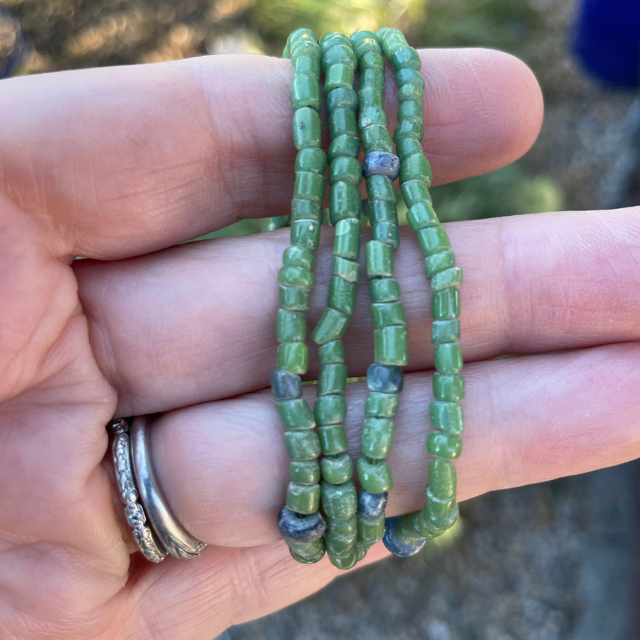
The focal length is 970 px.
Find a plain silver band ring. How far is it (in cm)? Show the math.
Pixel: (157, 497)
Edge pixels: (134, 418), (182, 557)
Size in the image = sqrt((182 - 134)^2 + (557 - 418)^2) = 147 px
Real size: about 1.9 cm
Depth = focal length * real size / size in the image = 970 * 1.9 / 147 = 12.5 cm
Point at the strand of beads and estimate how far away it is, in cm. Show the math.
Pixel: (338, 297)
Edge pixels: (338, 566), (342, 36)
Size in the image = sqrt((342 - 338)^2 + (566 - 36)^2) = 530 px
Real size: about 6.5 cm
Depth = focal length * real size / size in the image = 970 * 6.5 / 530 = 11.9 cm
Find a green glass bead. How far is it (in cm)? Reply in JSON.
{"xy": [377, 437], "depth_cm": 11.7}
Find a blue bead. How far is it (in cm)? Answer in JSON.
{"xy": [301, 526], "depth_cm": 11.8}
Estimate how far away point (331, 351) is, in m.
0.119
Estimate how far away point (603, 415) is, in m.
0.120
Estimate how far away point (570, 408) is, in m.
0.120
